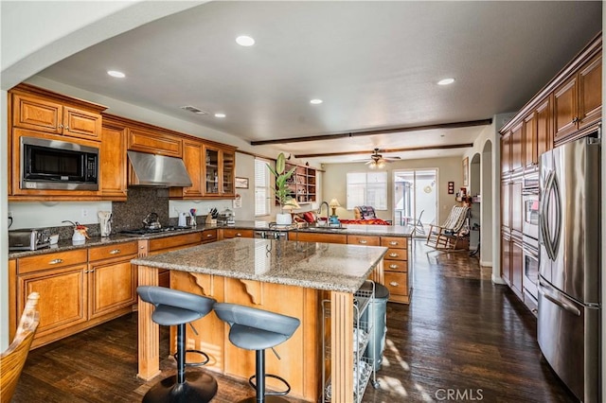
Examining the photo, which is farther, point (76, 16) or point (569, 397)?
point (569, 397)

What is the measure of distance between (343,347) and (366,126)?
4323mm

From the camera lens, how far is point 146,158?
3857 mm

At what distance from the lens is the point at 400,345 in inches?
105

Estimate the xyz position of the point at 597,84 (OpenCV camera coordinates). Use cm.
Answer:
(199, -79, 202)

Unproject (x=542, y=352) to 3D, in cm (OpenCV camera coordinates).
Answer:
(196, 124, 245)

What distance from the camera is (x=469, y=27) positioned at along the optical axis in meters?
2.20

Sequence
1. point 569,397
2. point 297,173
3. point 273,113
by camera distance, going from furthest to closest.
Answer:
point 297,173 > point 273,113 > point 569,397

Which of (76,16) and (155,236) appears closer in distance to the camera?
(76,16)

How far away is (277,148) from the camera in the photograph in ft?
24.9

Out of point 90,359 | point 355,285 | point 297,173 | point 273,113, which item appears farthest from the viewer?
point 297,173

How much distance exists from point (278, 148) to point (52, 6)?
19.6ft

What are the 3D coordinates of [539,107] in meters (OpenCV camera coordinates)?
(2.38, -0.95, 3.01)

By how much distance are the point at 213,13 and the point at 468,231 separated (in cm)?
718

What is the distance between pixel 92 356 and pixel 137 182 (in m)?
1.95

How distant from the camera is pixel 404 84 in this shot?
3.32m

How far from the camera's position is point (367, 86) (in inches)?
133

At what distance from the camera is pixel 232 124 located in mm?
5117

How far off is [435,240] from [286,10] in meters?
8.07

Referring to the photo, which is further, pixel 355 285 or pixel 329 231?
pixel 329 231

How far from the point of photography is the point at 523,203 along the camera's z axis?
340 centimetres

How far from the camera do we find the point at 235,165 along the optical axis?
5805 mm

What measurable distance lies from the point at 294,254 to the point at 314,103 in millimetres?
2385
